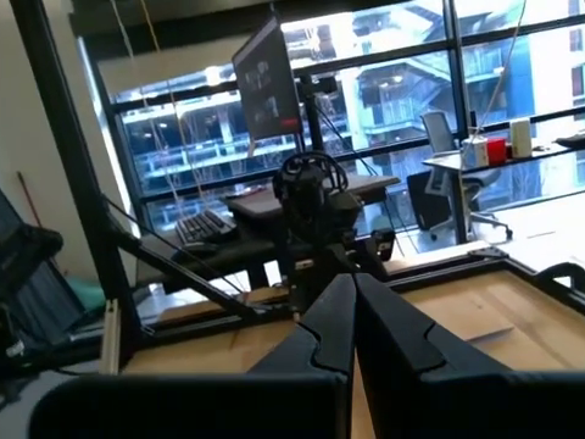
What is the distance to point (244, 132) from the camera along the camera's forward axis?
3519mm

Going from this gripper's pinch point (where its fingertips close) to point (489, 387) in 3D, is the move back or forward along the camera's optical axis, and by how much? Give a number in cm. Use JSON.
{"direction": "back", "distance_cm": 7.1}

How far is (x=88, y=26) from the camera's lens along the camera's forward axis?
10.472 ft

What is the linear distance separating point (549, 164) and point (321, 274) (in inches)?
148.48

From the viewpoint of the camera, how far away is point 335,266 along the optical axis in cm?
54.7

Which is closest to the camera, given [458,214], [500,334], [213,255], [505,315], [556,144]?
[500,334]

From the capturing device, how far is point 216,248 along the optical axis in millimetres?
1052

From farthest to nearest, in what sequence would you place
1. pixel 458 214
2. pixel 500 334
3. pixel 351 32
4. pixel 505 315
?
pixel 351 32, pixel 458 214, pixel 505 315, pixel 500 334

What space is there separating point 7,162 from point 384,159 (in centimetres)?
309.7

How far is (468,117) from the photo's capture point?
345.9cm

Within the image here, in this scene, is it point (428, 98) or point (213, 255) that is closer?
point (213, 255)

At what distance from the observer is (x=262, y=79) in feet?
4.118

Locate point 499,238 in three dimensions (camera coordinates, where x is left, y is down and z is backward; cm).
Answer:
(-167.8, 15.4, -308.1)

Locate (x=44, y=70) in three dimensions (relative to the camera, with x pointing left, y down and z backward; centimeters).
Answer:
(38.9, -23.5, -64.5)

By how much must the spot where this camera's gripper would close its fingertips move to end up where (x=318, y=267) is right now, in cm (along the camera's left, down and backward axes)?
(-2.1, 5.1, -46.0)

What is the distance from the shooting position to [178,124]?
137.63 inches

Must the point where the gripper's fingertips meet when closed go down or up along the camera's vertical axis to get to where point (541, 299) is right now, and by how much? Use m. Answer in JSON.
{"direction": "down", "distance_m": 0.110}

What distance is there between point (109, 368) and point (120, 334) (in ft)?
0.253

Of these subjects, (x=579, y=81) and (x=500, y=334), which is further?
(x=579, y=81)

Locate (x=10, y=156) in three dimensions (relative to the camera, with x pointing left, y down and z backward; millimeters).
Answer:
(2200, -491, -3226)

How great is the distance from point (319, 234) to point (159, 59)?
327.6cm

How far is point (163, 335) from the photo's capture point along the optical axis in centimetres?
75.3

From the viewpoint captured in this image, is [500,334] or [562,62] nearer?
[500,334]

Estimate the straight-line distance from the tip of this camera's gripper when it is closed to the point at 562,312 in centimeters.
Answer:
60.0

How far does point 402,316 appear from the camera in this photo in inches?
2.98

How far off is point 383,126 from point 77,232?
277.0 centimetres

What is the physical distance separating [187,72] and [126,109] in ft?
2.008
